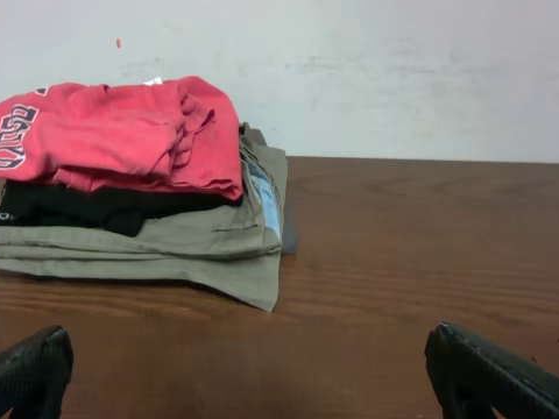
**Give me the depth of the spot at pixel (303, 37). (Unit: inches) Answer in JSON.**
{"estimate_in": 20.7}

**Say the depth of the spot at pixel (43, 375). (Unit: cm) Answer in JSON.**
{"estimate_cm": 7.8}

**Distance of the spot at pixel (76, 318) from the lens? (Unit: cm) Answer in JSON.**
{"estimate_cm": 30.3}

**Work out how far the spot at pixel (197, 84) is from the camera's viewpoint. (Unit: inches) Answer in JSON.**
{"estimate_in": 17.5}

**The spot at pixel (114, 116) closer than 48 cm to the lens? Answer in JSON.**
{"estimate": true}

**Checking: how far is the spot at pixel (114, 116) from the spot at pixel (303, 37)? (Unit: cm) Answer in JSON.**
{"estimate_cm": 29.6}

